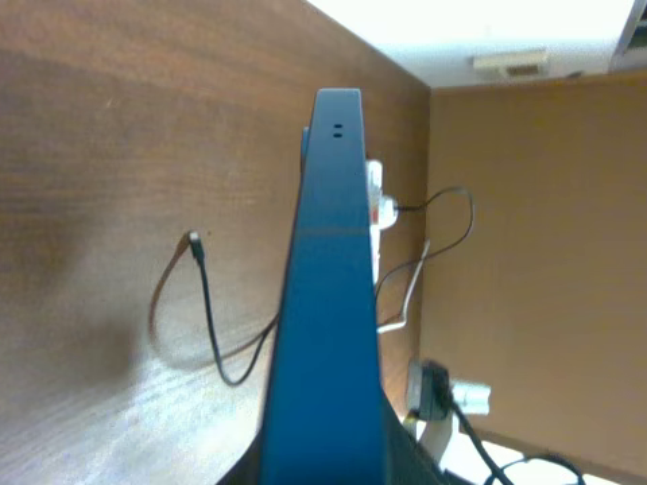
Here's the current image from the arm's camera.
- Say the depth of the point at (410, 280). Answer in centimeters.
= 99.7
- Looking at this photo, would you say the point at (426, 218) is nearer to the camera than the point at (607, 360)? Return a boolean.
= false
- what depth is the point at (472, 173) at
Answer in centimeters.
= 101.9
- How far is the point at (426, 218) away from the point at (472, 173) (centimeters)?
= 15.7
